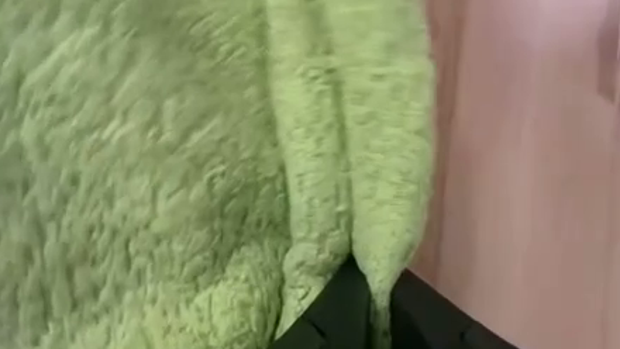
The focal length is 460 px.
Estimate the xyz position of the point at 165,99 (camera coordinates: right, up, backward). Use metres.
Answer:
(-0.030, 0.015, -0.098)

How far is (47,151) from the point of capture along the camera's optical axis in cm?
8.8

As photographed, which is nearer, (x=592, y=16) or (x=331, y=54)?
(x=331, y=54)

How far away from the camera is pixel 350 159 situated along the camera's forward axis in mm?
105

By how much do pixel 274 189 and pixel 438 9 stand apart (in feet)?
0.214

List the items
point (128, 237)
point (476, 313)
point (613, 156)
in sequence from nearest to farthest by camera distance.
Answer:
point (128, 237)
point (476, 313)
point (613, 156)

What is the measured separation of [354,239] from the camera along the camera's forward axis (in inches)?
3.93

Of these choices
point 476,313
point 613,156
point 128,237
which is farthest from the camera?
point 613,156

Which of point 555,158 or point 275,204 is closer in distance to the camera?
point 275,204

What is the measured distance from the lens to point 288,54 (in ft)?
0.355

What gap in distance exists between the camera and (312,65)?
0.108 metres

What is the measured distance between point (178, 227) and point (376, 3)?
0.067 meters

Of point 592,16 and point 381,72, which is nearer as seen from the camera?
point 381,72

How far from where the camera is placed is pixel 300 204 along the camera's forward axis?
101 mm

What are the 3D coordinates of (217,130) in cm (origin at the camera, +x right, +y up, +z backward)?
(-2.0, 0.9, -10.1)

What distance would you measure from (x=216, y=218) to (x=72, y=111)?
0.111ft

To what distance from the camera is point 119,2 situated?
0.313 ft

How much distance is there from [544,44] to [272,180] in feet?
0.320

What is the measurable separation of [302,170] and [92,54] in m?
0.047

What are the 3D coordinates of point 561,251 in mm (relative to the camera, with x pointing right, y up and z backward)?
(77, -24, -134)

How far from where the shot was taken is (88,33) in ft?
0.304

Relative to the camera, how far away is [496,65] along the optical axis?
0.128 meters

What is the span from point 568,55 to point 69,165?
145 millimetres
